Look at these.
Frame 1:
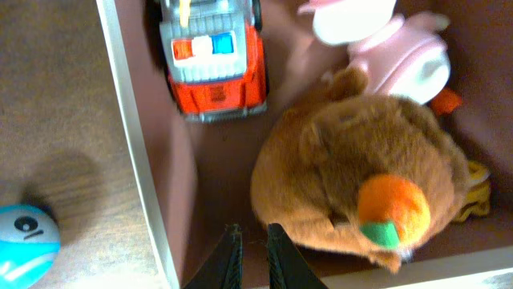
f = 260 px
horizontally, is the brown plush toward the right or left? Right.
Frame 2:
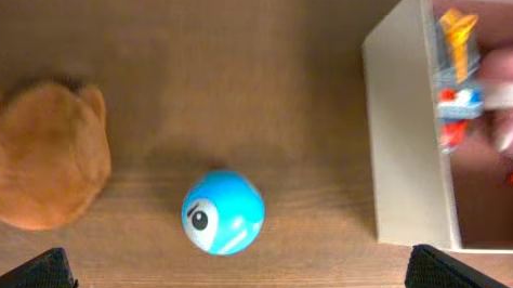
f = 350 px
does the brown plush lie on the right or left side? Left.
